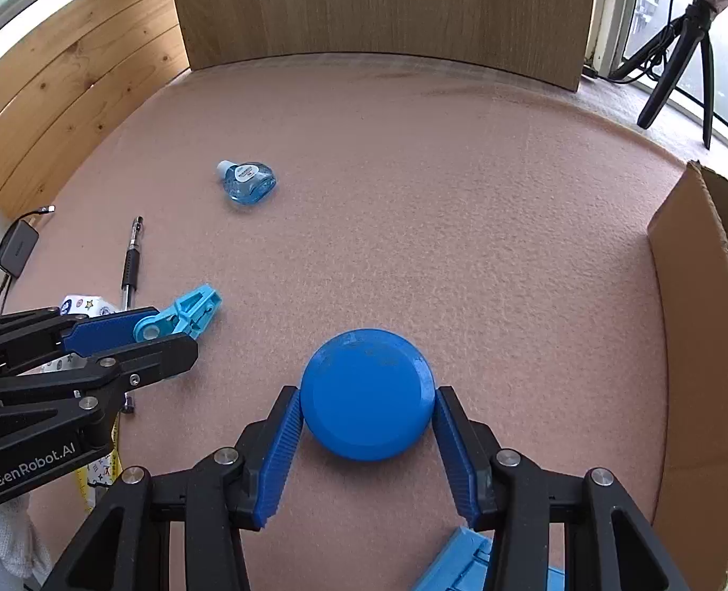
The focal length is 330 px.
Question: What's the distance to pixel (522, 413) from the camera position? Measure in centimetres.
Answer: ~12.0 cm

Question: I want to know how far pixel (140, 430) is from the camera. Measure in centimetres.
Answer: ~13.6 cm

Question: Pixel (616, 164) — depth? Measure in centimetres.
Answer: ~17.9 cm

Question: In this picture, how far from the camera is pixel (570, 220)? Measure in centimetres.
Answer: ~16.1 cm

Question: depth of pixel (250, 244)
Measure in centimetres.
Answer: ~18.1 cm

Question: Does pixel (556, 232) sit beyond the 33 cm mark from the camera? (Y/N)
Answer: N

